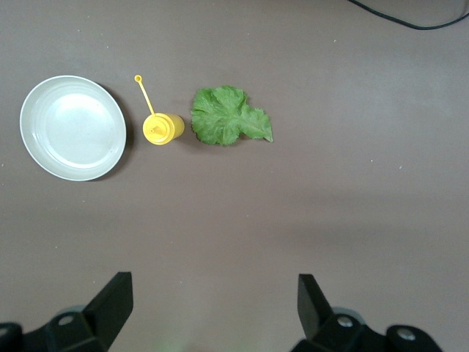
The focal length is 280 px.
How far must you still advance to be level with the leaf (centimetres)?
~40.7 cm
